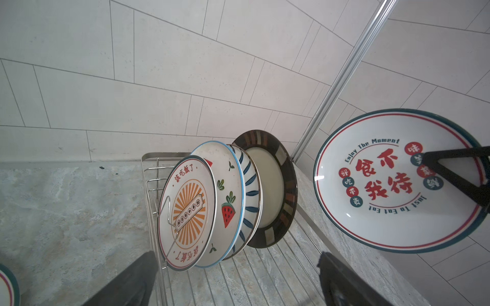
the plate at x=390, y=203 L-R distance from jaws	9.4 inches to the right
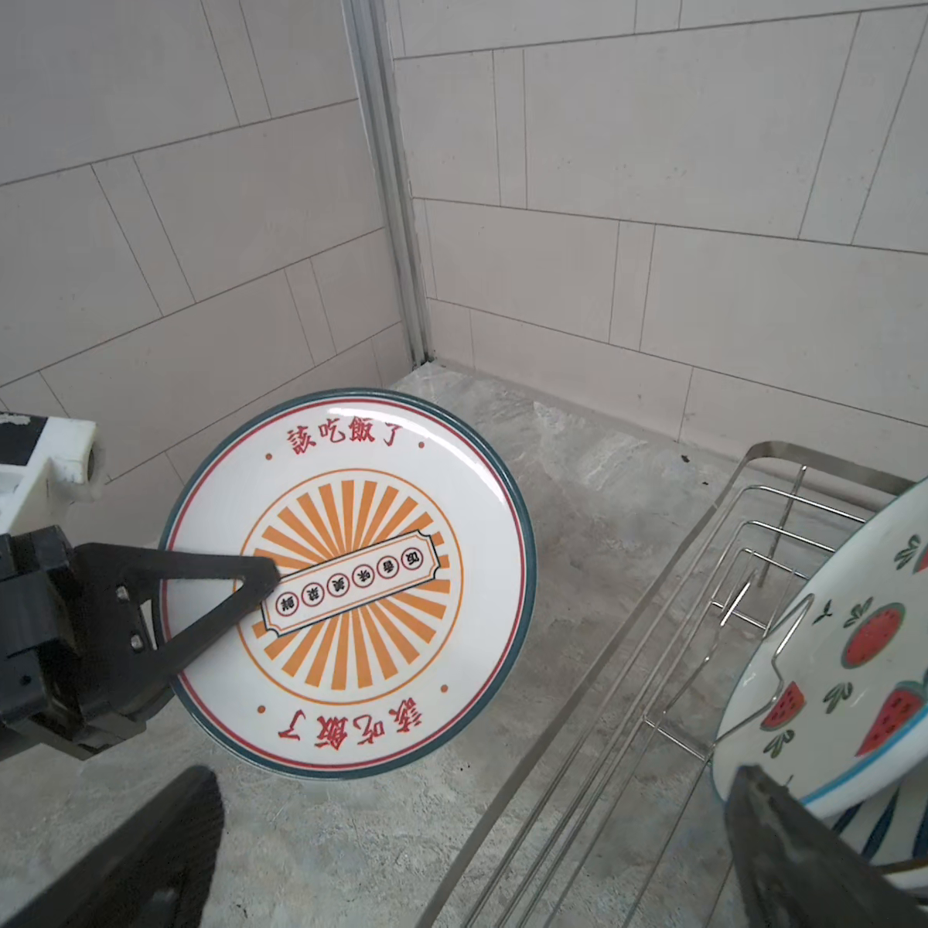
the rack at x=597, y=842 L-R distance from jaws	3.3 inches to the right
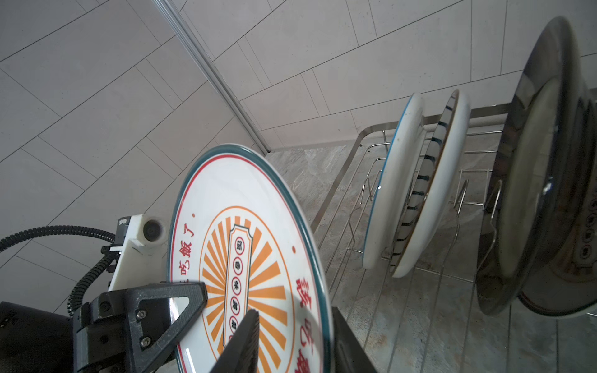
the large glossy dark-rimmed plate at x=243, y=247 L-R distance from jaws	1.1 inches to the left
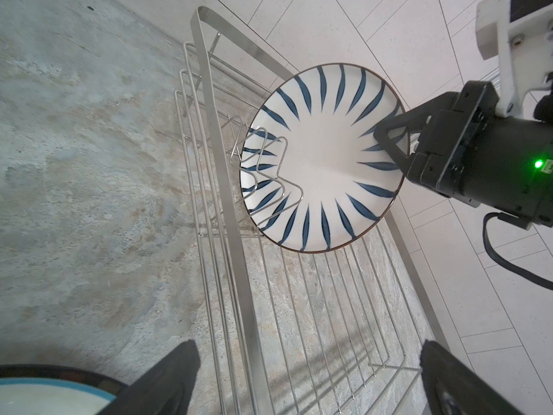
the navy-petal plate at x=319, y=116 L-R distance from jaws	0.6 inches to the right
